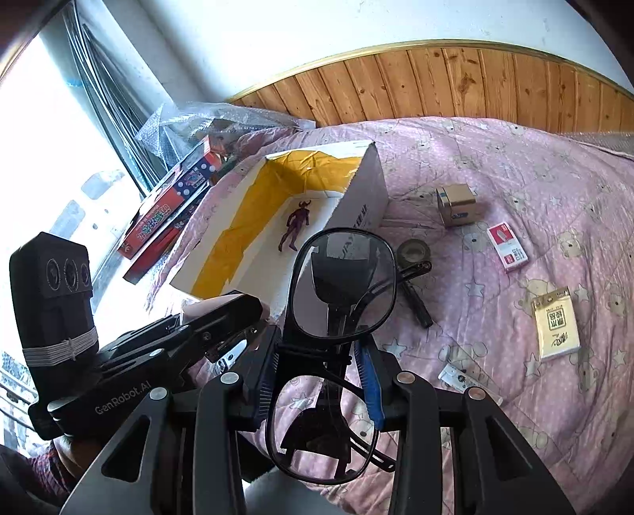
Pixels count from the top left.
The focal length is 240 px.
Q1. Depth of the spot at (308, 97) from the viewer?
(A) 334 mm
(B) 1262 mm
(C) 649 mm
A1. C

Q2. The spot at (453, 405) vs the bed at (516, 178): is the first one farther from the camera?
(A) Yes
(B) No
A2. B

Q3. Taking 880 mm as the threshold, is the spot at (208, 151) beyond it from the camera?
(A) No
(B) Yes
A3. A

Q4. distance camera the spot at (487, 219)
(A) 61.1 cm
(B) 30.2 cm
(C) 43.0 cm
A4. B

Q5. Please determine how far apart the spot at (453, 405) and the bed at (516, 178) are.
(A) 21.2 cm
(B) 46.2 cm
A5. B

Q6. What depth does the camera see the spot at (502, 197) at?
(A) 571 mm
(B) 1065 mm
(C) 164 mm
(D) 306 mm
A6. D

